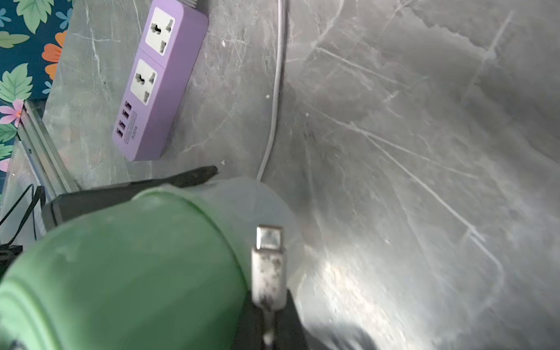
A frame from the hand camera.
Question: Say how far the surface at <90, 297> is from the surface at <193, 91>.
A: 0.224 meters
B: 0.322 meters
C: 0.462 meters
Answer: A

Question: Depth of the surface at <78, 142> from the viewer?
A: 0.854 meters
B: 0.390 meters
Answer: B

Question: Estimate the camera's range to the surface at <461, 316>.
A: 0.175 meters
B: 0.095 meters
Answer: A

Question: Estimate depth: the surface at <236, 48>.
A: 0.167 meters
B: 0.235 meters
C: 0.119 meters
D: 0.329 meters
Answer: B

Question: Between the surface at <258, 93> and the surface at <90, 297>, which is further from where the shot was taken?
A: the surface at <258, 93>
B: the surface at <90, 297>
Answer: A

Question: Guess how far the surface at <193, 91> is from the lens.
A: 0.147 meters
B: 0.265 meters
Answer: B

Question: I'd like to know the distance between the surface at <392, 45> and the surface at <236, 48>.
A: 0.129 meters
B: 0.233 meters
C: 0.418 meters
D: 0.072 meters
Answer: A

